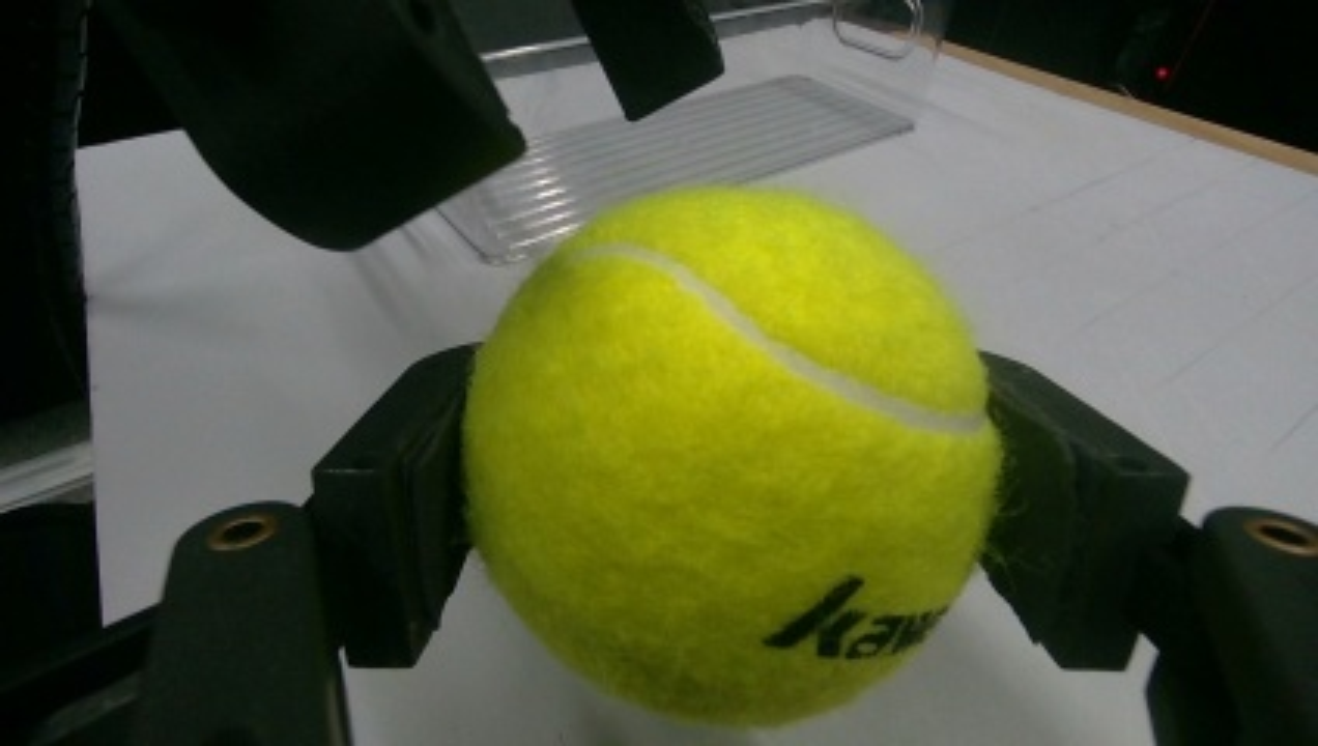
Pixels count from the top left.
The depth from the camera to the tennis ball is 5.0 cm.
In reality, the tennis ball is 4.8 cm wide.
